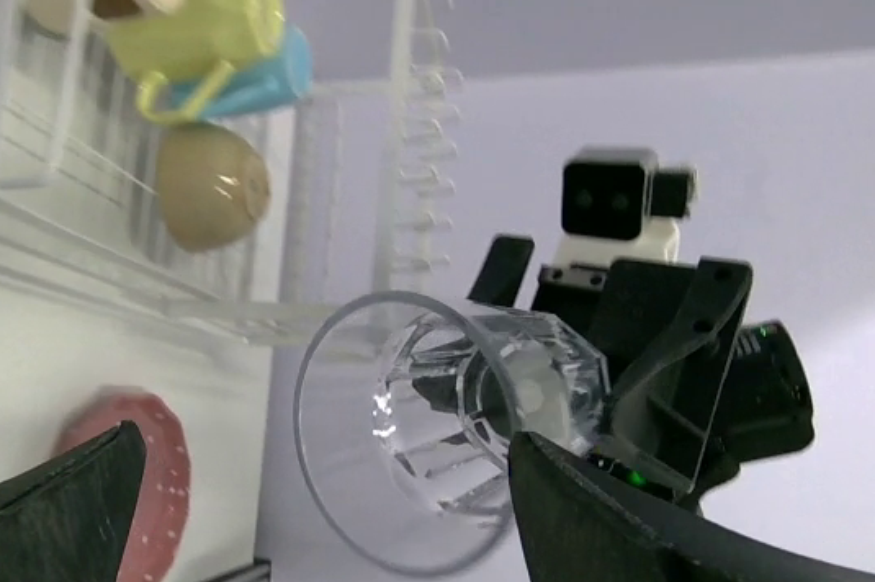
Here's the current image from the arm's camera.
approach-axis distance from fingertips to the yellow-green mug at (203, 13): 375 mm
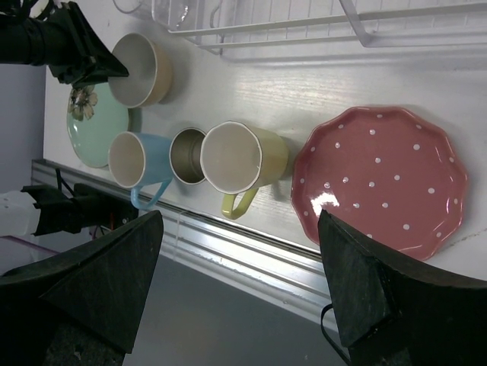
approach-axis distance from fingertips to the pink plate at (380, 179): 151 mm
